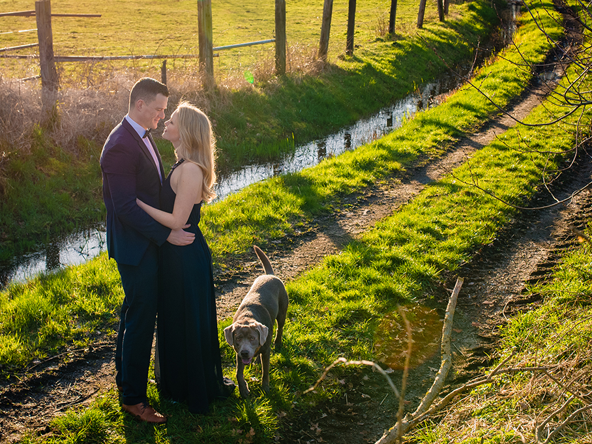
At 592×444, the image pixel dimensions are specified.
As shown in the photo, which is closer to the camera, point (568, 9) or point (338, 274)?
point (568, 9)

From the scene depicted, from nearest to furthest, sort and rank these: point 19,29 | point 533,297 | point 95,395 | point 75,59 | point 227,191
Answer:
point 95,395 < point 533,297 < point 227,191 < point 75,59 < point 19,29

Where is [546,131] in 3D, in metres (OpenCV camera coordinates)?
(6.03, -2.18, 11.47)

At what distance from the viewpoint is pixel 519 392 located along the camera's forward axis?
153 inches

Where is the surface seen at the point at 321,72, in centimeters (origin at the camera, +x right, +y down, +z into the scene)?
(85, -494, 1569)

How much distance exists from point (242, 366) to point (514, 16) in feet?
106

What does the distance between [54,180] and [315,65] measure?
9.62 meters

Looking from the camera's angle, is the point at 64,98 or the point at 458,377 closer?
the point at 458,377

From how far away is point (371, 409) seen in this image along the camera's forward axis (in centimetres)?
434

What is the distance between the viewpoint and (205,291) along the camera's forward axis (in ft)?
12.8

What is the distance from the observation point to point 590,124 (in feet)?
37.5

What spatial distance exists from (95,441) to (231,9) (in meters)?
30.3

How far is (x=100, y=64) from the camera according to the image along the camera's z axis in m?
14.2

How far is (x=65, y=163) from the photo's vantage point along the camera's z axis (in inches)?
372

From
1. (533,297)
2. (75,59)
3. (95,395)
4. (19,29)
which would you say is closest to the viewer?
(95,395)

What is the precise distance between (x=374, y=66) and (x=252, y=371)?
14867 mm

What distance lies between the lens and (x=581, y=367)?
160 inches

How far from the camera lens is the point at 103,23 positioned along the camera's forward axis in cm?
2505

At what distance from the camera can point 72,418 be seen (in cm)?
389

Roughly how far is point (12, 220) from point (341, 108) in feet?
31.8

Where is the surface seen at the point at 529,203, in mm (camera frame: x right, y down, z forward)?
(3997, -324, 8156)

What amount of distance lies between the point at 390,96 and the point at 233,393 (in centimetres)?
1405
